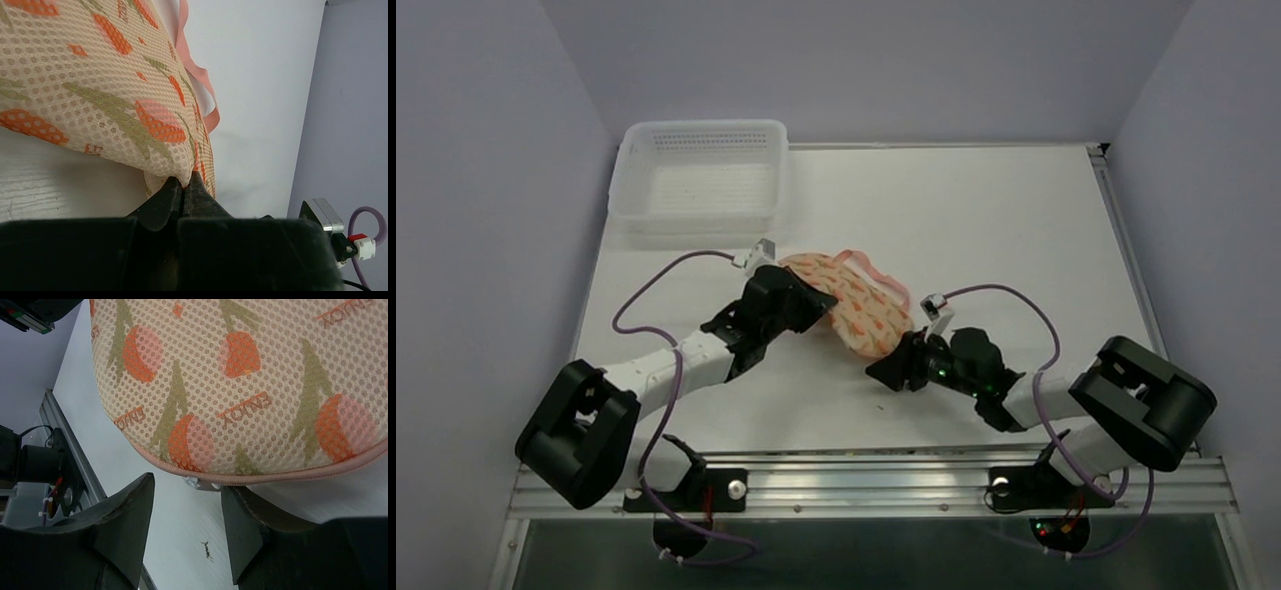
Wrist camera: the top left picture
How far is the bag @ (103, 103) from me, looking through this camera?
It's about 10.3 cm away.
Which of these two is further from the camera: the spot at pixel (377, 123), the spot at pixel (77, 167)?
The spot at pixel (377, 123) is deeper.
Which of these two is further from the camera: the spot at pixel (302, 192), the spot at pixel (82, 127)?
I think the spot at pixel (302, 192).
camera to the spot at pixel (310, 214) distance pls
Approximately 24.6 cm.
Find the distance between the spot at pixel (191, 75) and the camera.
It's roughly 28.1 cm from the lens.
Quick one: depth of the spot at pixel (185, 199)?
It's 9.6 cm away.
